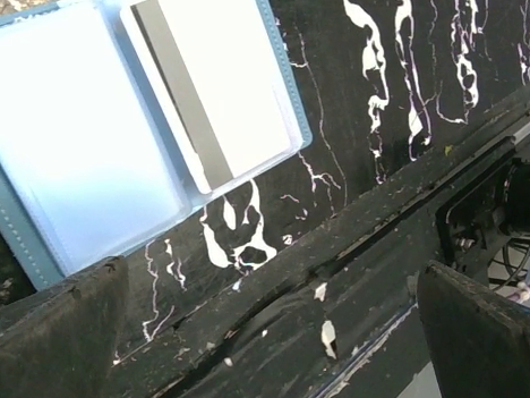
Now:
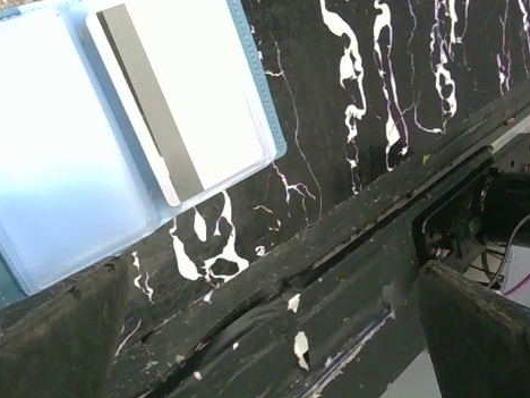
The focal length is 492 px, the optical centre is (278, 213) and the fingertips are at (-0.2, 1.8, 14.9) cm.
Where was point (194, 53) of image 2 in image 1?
[222, 45]
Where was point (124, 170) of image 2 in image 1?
[157, 158]
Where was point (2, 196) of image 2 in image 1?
[44, 186]
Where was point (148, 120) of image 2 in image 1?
[180, 110]
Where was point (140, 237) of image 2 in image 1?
[173, 224]
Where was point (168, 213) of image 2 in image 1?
[199, 201]
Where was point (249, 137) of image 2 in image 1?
[276, 127]
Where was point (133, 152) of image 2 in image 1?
[165, 140]
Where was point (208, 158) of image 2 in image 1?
[238, 147]
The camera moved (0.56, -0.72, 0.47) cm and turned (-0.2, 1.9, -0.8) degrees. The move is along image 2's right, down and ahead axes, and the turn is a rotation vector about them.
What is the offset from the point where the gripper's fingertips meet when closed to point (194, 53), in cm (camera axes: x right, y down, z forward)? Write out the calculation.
Match in image 1: (222, 45)
Lens distortion: small
With the camera's turn undone = (222, 45) rotated by (0.2, -1.9, 0.8) degrees = (208, 41)
Shift in x = 208 - 194 = 14 px
Pixels from centre = 208 - 278 = -70 px
Depth = (focal length * move right - pixels from centre * move ahead) / shift = (492 * 0.56 - (-70) * 0.47) / 14 = (275.52 - (-32.9)) / 14 = 308.42 / 14 = 22.0 cm
Right of the camera = (x - centre x) * depth / focal length = (194 - 278) * 22.0 / 492 = -3.8 cm
Down from the camera = (y - centre y) * depth / focal length = (53 - 213) * 22.0 / 492 = -7.2 cm
Offset = (right, down, depth) - fingertips = (-3.8, -7.2, 22.0) - (-0.2, 1.8, 14.9) = (-3.6, -9.0, 7.1) cm
Between the fingers? no
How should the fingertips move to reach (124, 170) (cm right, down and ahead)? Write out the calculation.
Match in image 1: (157, 158)
Lens distortion: small
With the camera's turn undone = (157, 158) rotated by (0.2, -1.9, 0.8) degrees = (140, 154)
Shift in x = 140 - 124 = 16 px
Pixels from centre = 140 - 278 = -138 px
Depth = (focal length * move right - pixels from centre * move ahead) / shift = (492 * 0.56 - (-138) * 0.47) / 16 = (275.52 - (-64.86)) / 16 = 340.38 / 16 = 21.3 cm
Right of the camera = (x - centre x) * depth / focal length = (124 - 278) * 21.3 / 492 = -6.7 cm
Down from the camera = (y - centre y) * depth / focal length = (170 - 213) * 21.3 / 492 = -1.9 cm
Offset = (right, down, depth) - fingertips = (-6.7, -1.9, 21.3) - (-0.2, 1.8, 14.9) = (-6.5, -3.7, 6.4) cm
Between the fingers? no
